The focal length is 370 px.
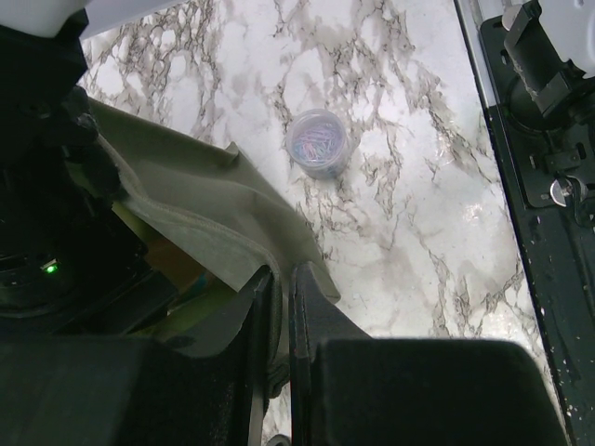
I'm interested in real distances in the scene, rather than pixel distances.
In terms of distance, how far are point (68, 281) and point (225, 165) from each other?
239mm

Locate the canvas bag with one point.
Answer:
(186, 218)

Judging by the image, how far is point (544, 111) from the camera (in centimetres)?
26.2

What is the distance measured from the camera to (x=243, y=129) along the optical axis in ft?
1.42

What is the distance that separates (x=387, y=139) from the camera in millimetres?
391

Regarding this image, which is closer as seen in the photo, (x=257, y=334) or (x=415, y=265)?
(x=257, y=334)

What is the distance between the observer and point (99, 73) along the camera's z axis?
1.610 ft

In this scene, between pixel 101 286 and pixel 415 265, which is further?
pixel 415 265

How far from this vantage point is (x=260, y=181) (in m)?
0.41

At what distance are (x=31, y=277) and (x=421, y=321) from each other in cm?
32.5

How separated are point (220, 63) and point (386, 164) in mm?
241

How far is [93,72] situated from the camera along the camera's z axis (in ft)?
1.62

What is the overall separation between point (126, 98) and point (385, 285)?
0.40 m

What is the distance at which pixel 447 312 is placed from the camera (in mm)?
361

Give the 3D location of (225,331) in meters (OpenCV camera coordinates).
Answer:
(-0.017, 0.023, 0.081)

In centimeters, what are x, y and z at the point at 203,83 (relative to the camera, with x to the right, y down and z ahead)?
(-12.2, -18.0, 45.1)

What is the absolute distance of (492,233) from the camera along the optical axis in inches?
14.09
